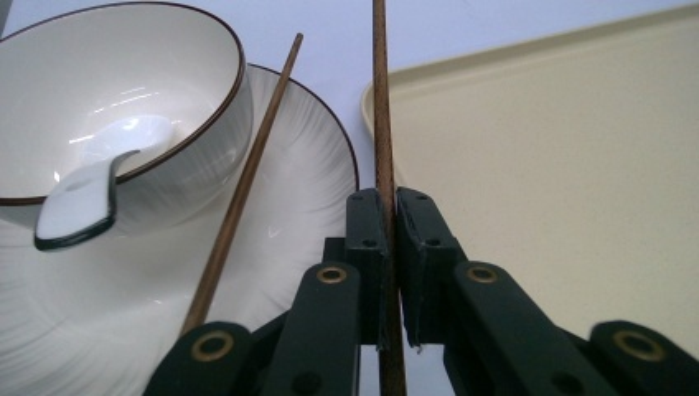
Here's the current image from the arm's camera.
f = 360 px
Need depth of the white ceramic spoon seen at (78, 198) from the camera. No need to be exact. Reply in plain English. Roughly 9 cm from the viewpoint.
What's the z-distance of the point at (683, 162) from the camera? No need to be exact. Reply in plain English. Around 20 cm.
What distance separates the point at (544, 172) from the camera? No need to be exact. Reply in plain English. 20 cm or so.
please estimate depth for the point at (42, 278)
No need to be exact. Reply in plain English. Estimated at 16 cm.
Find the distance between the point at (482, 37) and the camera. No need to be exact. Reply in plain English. 27 cm, roughly.
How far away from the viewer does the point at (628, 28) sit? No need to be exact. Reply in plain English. Looks like 26 cm.
